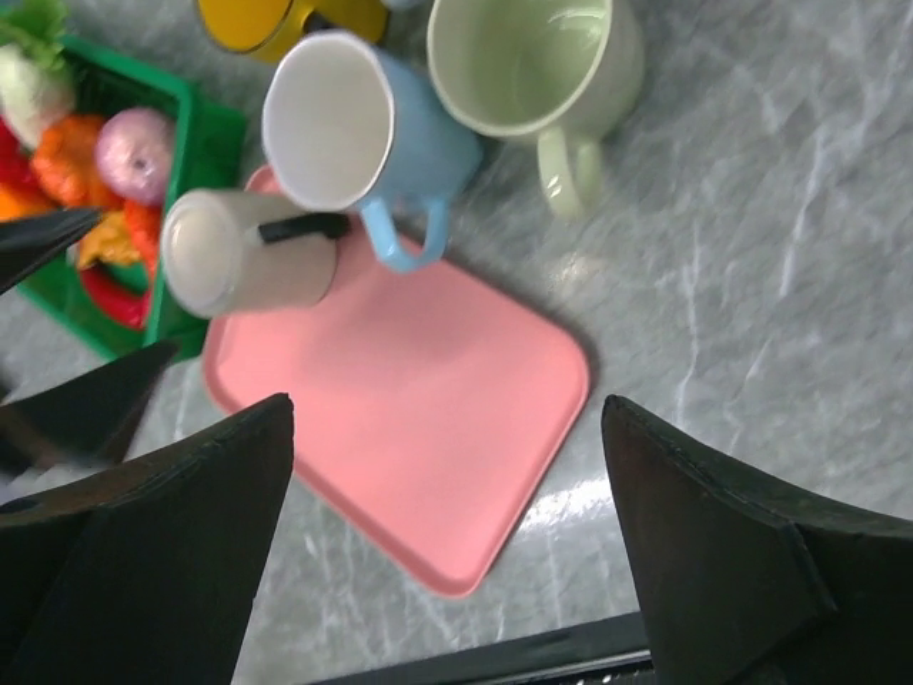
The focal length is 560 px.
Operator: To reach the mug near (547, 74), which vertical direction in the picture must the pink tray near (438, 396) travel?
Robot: up
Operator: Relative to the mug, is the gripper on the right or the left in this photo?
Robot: left
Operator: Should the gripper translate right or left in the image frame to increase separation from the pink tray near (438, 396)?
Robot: right
